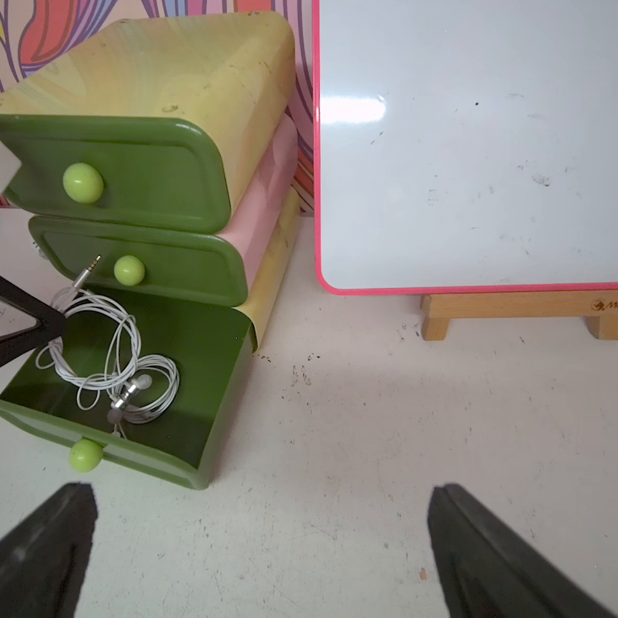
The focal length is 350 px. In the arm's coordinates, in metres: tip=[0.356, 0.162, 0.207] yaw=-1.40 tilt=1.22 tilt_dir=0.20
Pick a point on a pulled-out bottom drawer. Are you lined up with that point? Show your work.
Pulled-out bottom drawer: pixel (218, 362)
Going straight down, the gripper lands at: (292, 599)
Gap right in the picture ≈ -0.069 m
Gap up in the picture ≈ 0.177 m
Picture right, in the arm's axes = (cos(yaw), sin(yaw)) = (cos(-1.40), sin(-1.40)) = (0.170, -0.985)
Picture up, in the arm's axes = (-sin(yaw), cos(yaw)) = (0.985, 0.170)
Move = gap right · picture right + gap up · picture up = -0.069 · (0.170, -0.985) + 0.177 · (0.985, 0.170) = (0.163, 0.098) m
Target = tip + move = (0.356, 0.162) + (0.163, 0.098) = (0.519, 0.260) m
Distance to move = √(0.163² + 0.098²) = 0.190 m
Lined up (within 0.02 m)? 0.190 ≥ 0.02, so no
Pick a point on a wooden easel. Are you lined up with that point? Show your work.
Wooden easel: pixel (547, 308)
Going straight down, the gripper lands at: (292, 599)
Gap right in the picture ≈ 0.231 m
Gap up in the picture ≈ 0.180 m
Picture right, in the arm's axes = (cos(yaw), sin(yaw)) = (cos(-1.40), sin(-1.40)) = (0.170, -0.985)
Picture up, in the arm's axes = (-sin(yaw), cos(yaw)) = (0.985, 0.170)
Move = gap right · picture right + gap up · picture up = 0.231 · (0.170, -0.985) + 0.180 · (0.985, 0.170) = (0.217, -0.197) m
Target = tip + move = (0.356, 0.162) + (0.217, -0.197) = (0.573, -0.035) m
Distance to move = √(0.217² + (-0.197)²) = 0.293 m
Lined up (within 0.02 m)? 0.293 ≥ 0.02, so no
